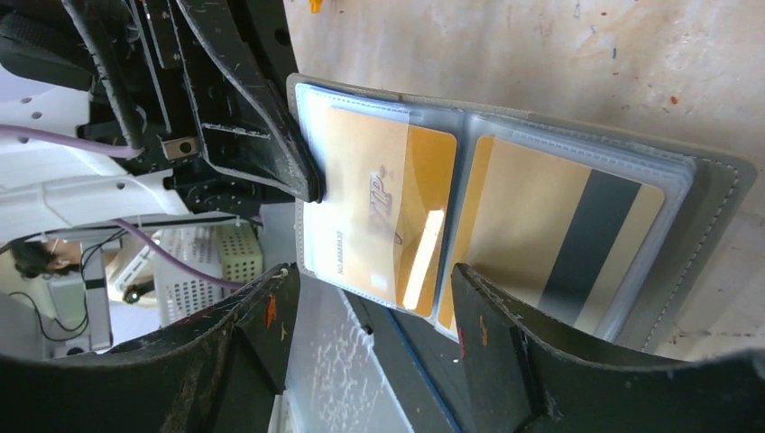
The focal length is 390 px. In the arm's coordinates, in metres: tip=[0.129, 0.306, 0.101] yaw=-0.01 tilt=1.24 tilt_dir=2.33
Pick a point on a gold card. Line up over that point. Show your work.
Gold card: pixel (373, 227)
Spot straight below the gripper: (419, 267)
Error right in the image ~ -0.017 m
Error up in the image ~ 0.015 m
Image right, in the arm's axes = (cos(yaw), sin(yaw)) = (cos(-0.01), sin(-0.01)) = (1.000, -0.010)
Image up, in the arm's axes = (-sin(yaw), cos(yaw)) = (0.010, 1.000)
Move = error right * image right + error up * image up = -0.017 * (1.000, -0.010) + 0.015 * (0.010, 1.000) = (-0.017, 0.015) m
Target = tip + move = (0.129, 0.306) + (-0.017, 0.015) = (0.112, 0.321) m
Length of the move = sqrt((-0.017)**2 + 0.015**2) = 0.023 m
Lined up already (within 0.02 m)? 0.023 >= 0.02, so no
